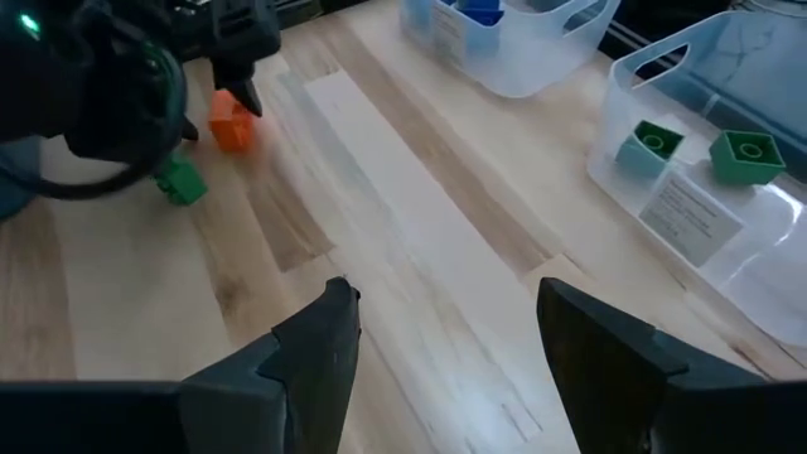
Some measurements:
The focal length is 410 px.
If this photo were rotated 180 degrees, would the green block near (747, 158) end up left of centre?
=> yes
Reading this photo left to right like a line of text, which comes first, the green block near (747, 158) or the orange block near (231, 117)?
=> the orange block
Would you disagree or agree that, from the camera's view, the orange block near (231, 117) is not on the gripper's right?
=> agree
